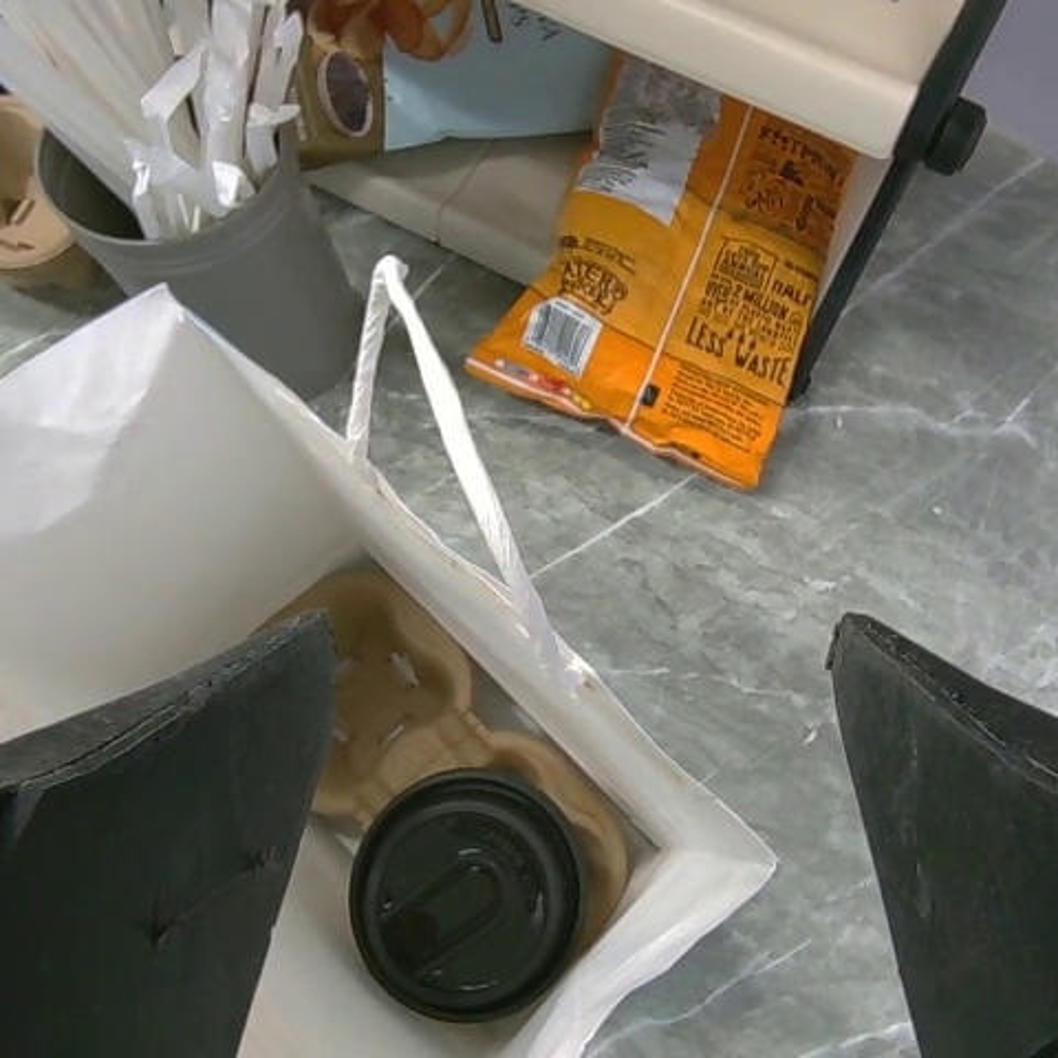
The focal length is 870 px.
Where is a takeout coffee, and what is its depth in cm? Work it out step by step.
Pixel: (468, 893)
Endpoints: (349, 894), (587, 894)
Apparent size = 587 - 349 = 238 px
Real size ≈ 8.6 cm
Depth = focal length × real size / apparent size = 870 × 8.6 / 238 = 31.4 cm
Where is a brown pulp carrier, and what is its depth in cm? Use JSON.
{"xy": [391, 684], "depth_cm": 45.7}
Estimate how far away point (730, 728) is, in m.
0.462
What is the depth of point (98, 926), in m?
0.081
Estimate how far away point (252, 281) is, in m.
0.405
